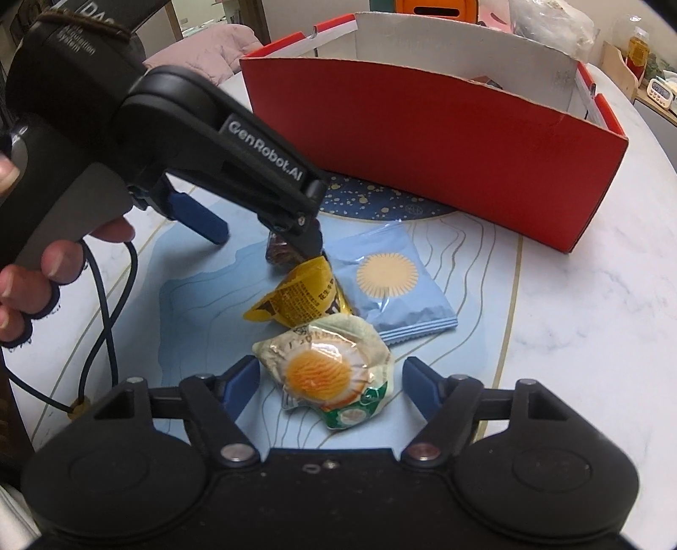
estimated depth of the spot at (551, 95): 24.0 centimetres
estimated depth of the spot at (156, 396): 8.2 centimetres
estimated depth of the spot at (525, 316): 17.2 centimetres
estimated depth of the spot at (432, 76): 14.0 centimetres
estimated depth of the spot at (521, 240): 20.2 centimetres
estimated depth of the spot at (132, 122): 7.5 centimetres
